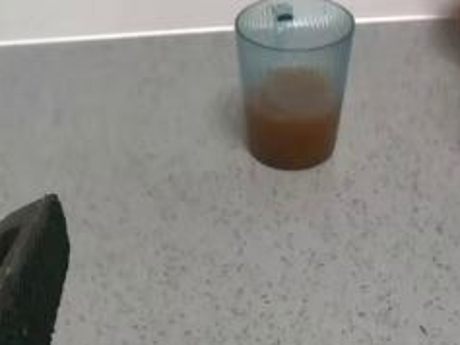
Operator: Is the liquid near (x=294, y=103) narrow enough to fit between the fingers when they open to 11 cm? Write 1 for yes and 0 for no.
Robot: 1
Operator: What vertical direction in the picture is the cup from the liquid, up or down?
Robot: Up.
